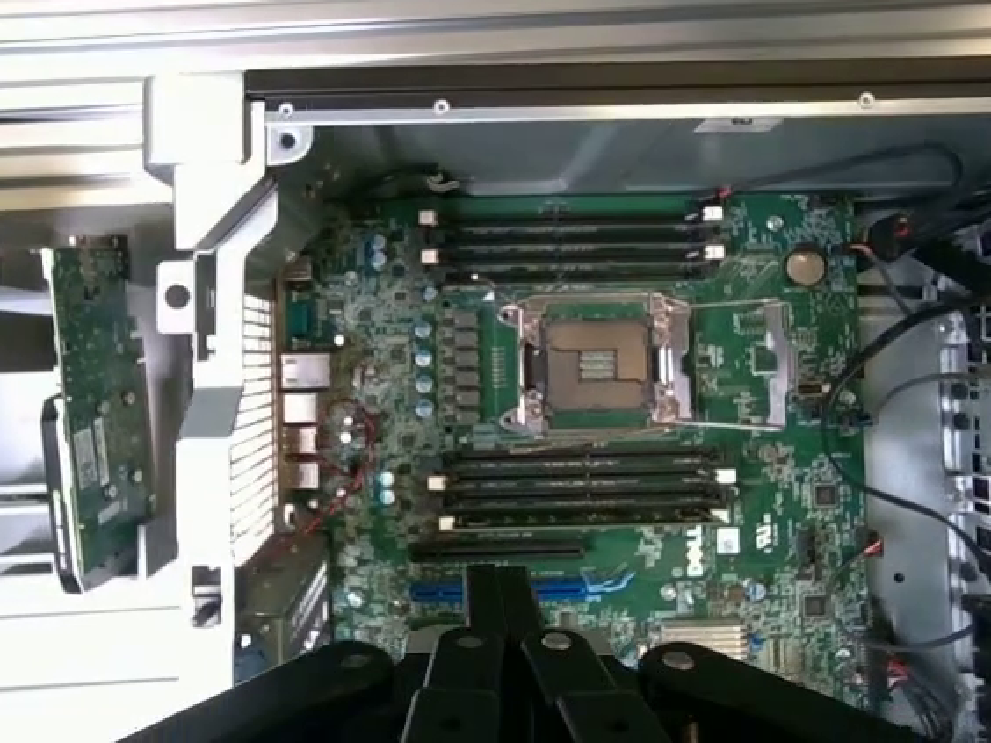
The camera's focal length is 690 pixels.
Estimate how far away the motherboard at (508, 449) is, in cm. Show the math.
True span ≈ 27.9 cm
Edge pixels: (289, 449), (819, 449)
Span in the image = 819 − 289 = 530 px
Depth = focal length × true span ÷ span in the image = 690 × 27.9 ÷ 530 = 36.3 cm
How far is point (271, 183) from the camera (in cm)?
23.4
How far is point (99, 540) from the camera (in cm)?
31.7
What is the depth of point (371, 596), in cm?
36.5
